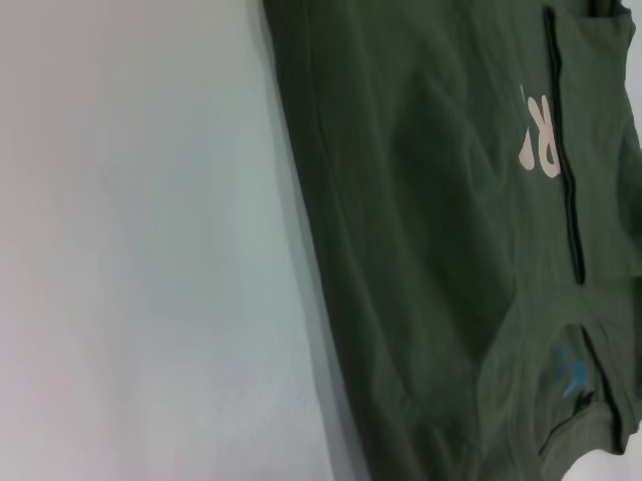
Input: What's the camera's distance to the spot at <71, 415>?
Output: around 139 mm
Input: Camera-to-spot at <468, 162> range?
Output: around 255 mm
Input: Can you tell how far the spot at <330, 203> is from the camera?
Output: around 208 mm
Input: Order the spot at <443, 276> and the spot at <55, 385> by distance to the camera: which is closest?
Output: the spot at <55, 385>
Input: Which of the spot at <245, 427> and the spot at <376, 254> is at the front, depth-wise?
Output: the spot at <245, 427>
